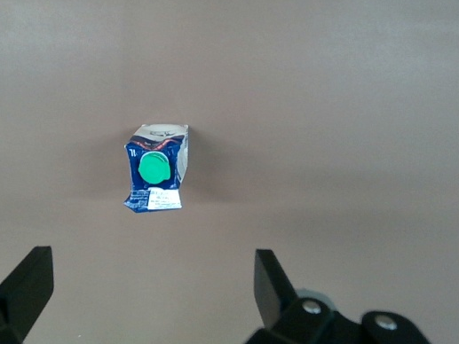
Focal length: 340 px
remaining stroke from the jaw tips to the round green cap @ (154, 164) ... 20 centimeters
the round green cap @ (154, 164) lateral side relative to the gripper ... Left
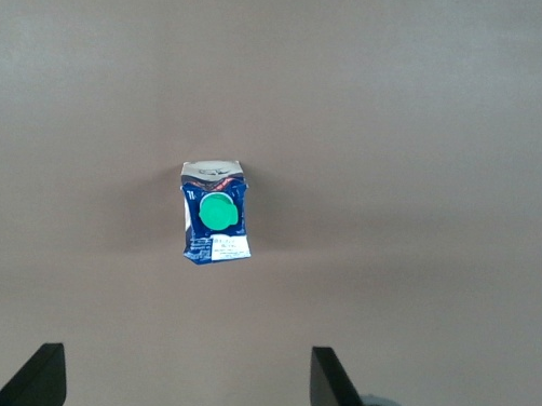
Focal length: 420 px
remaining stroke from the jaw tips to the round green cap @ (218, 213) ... 22 centimeters
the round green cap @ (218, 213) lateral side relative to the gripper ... Right
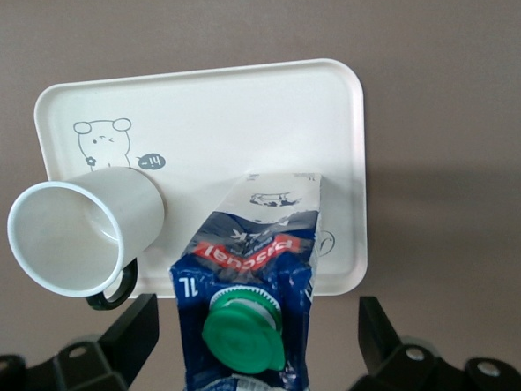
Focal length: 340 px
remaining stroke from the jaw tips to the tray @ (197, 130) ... 17 centimeters
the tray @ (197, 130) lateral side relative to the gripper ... Left
